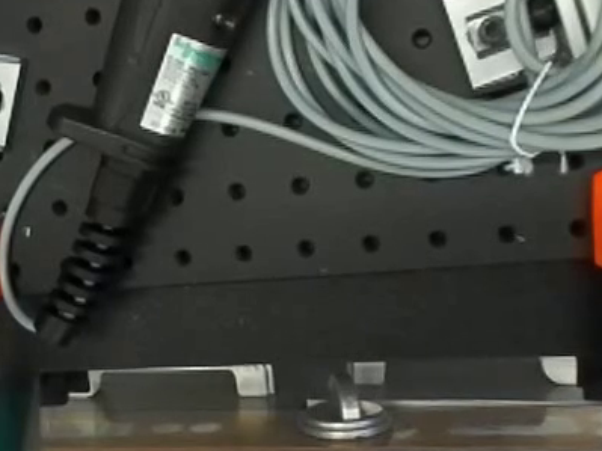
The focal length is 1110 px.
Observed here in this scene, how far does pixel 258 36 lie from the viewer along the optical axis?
0.43m

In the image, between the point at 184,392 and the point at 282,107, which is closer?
the point at 282,107

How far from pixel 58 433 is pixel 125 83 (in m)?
0.35

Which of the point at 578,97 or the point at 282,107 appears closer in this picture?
the point at 578,97

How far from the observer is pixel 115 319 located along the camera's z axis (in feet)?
1.50

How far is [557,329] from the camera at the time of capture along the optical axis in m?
0.44

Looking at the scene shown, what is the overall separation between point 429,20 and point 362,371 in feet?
0.99

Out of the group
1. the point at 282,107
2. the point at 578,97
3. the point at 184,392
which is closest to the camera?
the point at 578,97

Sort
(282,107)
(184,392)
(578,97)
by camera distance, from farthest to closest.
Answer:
(184,392)
(282,107)
(578,97)

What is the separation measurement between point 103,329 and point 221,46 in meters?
0.13

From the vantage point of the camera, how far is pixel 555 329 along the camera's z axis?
0.44 meters

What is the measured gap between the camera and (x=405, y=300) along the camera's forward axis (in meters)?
0.44

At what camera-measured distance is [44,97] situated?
1.466ft

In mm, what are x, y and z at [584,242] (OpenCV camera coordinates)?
(104, 7, 430)

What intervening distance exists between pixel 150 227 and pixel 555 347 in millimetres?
165

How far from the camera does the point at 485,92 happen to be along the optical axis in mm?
420

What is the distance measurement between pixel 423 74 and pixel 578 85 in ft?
0.24

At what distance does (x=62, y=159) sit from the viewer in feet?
1.46

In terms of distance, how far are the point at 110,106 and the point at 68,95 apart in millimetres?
34

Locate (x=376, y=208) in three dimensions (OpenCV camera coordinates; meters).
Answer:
(0.028, -0.006, 0.434)

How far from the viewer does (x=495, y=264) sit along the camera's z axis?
437 mm

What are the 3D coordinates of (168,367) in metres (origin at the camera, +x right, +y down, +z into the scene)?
(-0.056, 0.060, 0.459)
